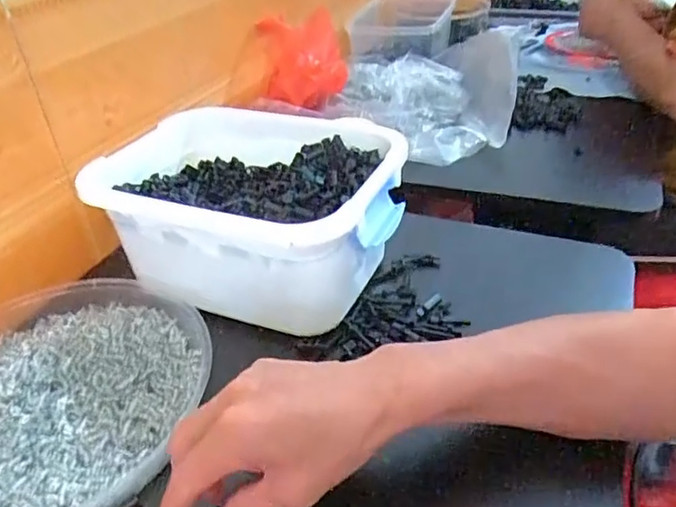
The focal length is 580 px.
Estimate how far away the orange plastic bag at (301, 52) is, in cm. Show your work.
Opposite edges: (316, 10), (316, 109)
True span ≈ 13.4 cm
Apparent span = 109 - 10 = 99 px
Depth = focal length * true span / apparent span = 580 * 13.4 / 99 = 78.5 cm
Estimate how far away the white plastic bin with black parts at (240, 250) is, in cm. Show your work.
Opposite edges: (74, 183), (399, 183)
True span ≈ 29.4 cm
Apparent span = 399 - 74 = 325 px
Depth = focal length * true span / apparent span = 580 * 29.4 / 325 = 52.5 cm
